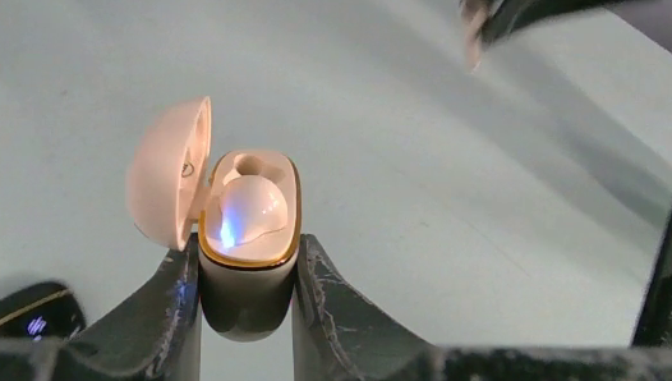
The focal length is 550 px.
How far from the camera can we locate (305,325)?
0.339ft

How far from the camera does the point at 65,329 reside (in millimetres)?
296

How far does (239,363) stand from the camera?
342 mm

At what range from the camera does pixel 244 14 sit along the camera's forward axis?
1.627 ft

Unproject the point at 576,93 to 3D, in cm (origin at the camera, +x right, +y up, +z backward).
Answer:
(25.1, 10.2, -61.6)

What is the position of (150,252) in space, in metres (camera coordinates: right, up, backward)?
(-0.124, -0.041, -0.354)

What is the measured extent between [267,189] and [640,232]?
1.692 ft

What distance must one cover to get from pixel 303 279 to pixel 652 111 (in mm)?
648

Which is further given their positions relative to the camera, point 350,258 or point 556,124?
point 556,124

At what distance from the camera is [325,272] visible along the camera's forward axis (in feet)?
0.375

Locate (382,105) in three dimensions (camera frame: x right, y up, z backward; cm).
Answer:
(4.0, 7.6, -50.2)

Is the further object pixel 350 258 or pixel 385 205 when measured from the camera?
pixel 385 205

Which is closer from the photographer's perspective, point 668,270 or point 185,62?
point 185,62

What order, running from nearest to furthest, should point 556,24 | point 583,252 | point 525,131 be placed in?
point 583,252
point 525,131
point 556,24

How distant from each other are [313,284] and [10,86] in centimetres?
36.6

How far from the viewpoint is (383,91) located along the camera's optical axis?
20.14 inches

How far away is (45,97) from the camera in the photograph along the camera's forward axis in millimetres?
379

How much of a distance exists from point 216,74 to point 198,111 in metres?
0.340

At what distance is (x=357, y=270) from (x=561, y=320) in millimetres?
173

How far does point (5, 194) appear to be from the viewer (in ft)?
1.096

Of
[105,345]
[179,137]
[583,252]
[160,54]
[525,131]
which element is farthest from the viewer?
[525,131]

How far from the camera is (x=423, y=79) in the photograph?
1.768 ft
